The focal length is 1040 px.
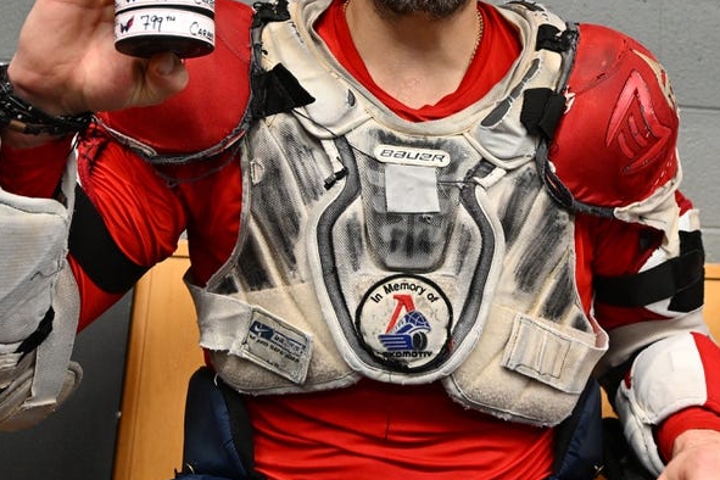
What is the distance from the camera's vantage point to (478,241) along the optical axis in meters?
1.18

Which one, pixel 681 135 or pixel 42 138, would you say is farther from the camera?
pixel 681 135

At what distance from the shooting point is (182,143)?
1.17m

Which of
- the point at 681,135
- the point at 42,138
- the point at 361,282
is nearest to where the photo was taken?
the point at 42,138

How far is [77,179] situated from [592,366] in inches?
24.5

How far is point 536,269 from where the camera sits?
1.21 meters

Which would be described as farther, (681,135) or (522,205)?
(681,135)

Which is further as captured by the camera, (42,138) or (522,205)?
(522,205)

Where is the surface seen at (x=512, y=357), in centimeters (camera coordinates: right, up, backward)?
(17, -13, -117)

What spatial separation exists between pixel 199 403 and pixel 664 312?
58 cm

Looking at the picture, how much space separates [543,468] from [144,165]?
1.91ft

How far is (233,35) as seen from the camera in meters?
1.23

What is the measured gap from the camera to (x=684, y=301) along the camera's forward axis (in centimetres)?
129

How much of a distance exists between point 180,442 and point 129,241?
677 mm

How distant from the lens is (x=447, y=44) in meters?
1.31

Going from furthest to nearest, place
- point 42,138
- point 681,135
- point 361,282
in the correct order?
1. point 681,135
2. point 361,282
3. point 42,138

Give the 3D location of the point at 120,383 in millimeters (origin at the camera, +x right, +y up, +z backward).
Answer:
(-400, -239, -1811)

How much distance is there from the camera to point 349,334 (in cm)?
114

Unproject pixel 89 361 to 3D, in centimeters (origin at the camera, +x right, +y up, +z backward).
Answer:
(-45, -20, -181)

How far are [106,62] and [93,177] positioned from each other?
255 millimetres

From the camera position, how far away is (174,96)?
1104 mm

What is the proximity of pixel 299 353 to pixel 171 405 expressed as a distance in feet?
2.28

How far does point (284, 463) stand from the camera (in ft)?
3.86
